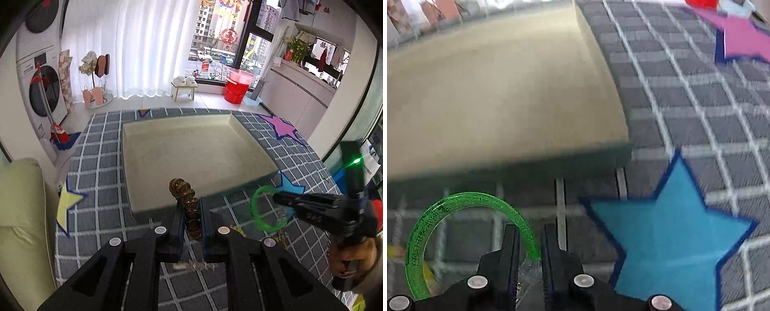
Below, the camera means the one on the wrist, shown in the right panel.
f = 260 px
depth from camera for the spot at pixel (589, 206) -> The depth is 16.8 centimeters.
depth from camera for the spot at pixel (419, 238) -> The depth is 11.0 centimeters.
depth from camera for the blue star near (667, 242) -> The depth is 15.3 centimeters.
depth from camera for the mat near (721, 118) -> The depth is 20.4 centimeters.
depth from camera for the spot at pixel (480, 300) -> The depth is 6.9 centimeters.
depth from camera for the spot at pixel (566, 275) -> The depth is 8.6 centimeters.
